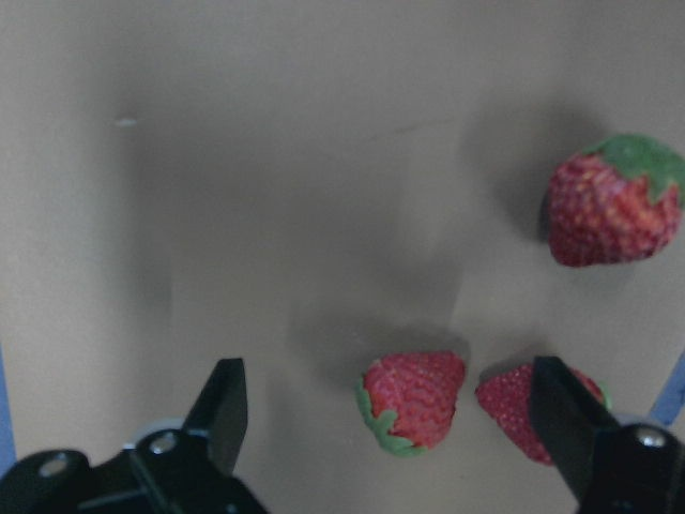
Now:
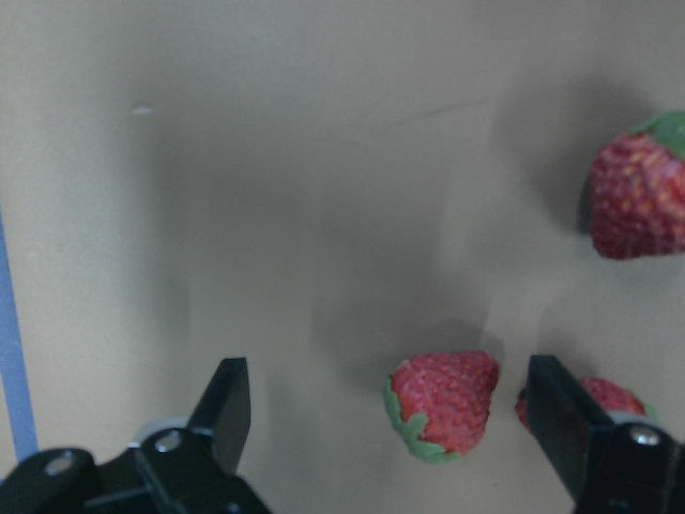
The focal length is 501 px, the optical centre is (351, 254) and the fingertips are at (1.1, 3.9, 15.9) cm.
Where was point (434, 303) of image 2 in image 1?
[404, 306]
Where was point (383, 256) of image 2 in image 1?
[357, 262]
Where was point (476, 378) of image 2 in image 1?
[443, 376]
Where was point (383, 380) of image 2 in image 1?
[356, 378]
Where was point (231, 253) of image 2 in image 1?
[210, 258]
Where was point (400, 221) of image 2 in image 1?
[373, 229]
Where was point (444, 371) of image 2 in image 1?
[413, 369]
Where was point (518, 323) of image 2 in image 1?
[483, 325]
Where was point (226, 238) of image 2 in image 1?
[205, 244]
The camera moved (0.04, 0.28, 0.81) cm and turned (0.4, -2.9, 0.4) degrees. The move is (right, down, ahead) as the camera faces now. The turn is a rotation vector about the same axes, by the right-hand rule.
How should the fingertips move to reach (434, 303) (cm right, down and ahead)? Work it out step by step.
Same point in image 1: (404, 306)
Lens distortion: small
Without the rotation = (404, 306) rotated by (-0.4, 2.9, -0.4) degrees = (430, 309)
Shift in y = 309 - 303 = 6 px, too small to triangulate
Estimated depth ~ 15.1 cm
Right of the camera = (x - centre x) * depth / focal length = (434 - 351) * 15.1 / 501 = 2.5 cm
Down from the camera = (y - centre y) * depth / focal length = (303 - 254) * 15.1 / 501 = 1.5 cm
From the fingertips = (right, down, depth) - fingertips = (2.5, 1.5, 15.1) - (1.1, 3.9, 15.9) = (1.4, -2.4, -0.8) cm
Between the fingers? no
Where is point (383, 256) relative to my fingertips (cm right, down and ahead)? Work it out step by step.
Same point in image 1: (357, 262)
Lens distortion: small
Without the rotation = (357, 262) rotated by (-0.4, 2.9, -0.4) degrees = (382, 265)
Shift in y = 265 - 256 = 9 px, too small to triangulate
Estimated depth ~ 14.6 cm
Right of the camera = (x - centre x) * depth / focal length = (383 - 351) * 14.6 / 501 = 0.9 cm
Down from the camera = (y - centre y) * depth / focal length = (256 - 254) * 14.6 / 501 = 0.1 cm
From the fingertips = (right, down, depth) - fingertips = (0.9, 0.1, 14.6) - (1.1, 3.9, 15.9) = (-0.2, -3.8, -1.3) cm
Between the fingers? no
